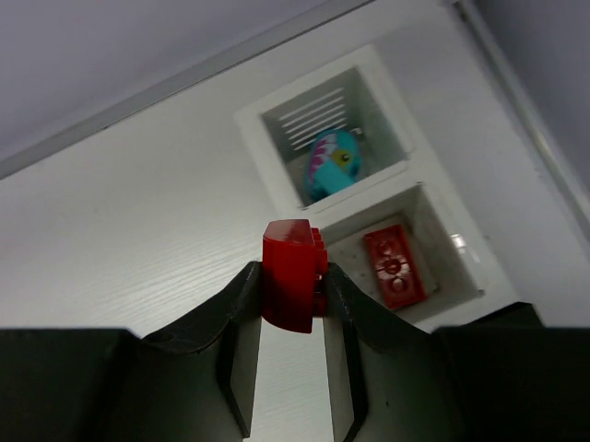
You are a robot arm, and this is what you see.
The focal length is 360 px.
I want to know how far pixel column 141, row 242 is from the camera. I need it in metres.
0.392 m
If I drew a straight line from pixel column 47, row 293 to pixel column 350, row 385, how long would it be, in metres?
0.448 m
Tell me which of pixel column 357, row 336 and pixel column 68, row 91 sits nearer to the lens.
pixel column 357, row 336
Camera-to-pixel column 334, row 364 range, in metres?
0.091 m
I'd like to know the distance between pixel column 334, row 364 and pixel column 357, row 336. I need it in metres.
0.022 m
Figure out whether pixel column 290, row 389 or pixel column 350, row 385 is nearer the camera.
pixel column 350, row 385
What's the camera's distance to pixel column 47, row 293, in metres?
0.404 m
